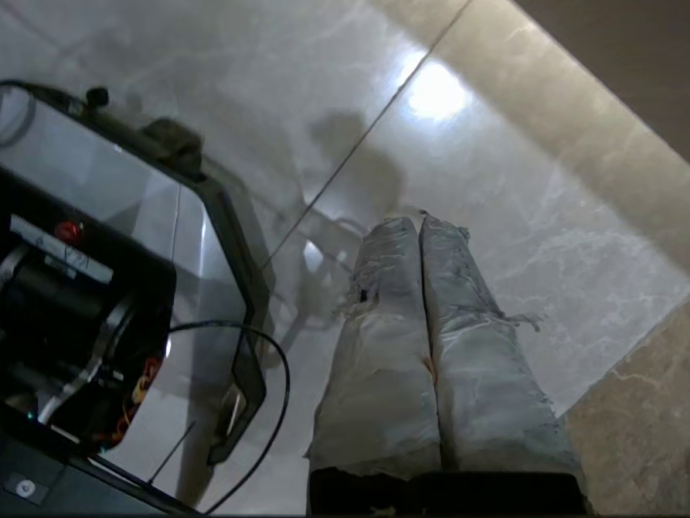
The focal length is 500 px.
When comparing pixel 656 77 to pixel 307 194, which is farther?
pixel 307 194

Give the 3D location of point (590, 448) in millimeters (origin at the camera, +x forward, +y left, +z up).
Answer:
(756, -386, -298)

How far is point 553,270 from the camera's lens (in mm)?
785

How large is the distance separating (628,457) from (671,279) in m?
0.292

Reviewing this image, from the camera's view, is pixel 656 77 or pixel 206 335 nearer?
pixel 656 77

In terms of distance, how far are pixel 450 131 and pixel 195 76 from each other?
1.280 ft

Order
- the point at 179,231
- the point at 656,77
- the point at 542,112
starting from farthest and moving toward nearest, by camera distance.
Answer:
the point at 542,112
the point at 179,231
the point at 656,77

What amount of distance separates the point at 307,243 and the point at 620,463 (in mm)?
571

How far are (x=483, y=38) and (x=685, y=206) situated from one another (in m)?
0.404

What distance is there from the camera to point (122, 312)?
0.656 m

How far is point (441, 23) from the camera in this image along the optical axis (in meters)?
0.702

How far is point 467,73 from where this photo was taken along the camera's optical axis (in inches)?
28.23

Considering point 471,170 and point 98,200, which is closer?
point 98,200

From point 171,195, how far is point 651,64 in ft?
1.555

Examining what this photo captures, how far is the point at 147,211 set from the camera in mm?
565

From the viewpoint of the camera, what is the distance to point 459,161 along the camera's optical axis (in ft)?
2.470

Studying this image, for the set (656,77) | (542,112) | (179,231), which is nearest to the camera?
(656,77)

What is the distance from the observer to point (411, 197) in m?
0.776

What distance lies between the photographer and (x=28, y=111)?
0.547 metres

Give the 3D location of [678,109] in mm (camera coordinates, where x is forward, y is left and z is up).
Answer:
(416, -290, 130)

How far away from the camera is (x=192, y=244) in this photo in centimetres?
57.2

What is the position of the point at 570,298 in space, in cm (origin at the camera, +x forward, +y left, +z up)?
(79.5, -36.9, -6.4)

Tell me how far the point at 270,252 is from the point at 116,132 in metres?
0.317
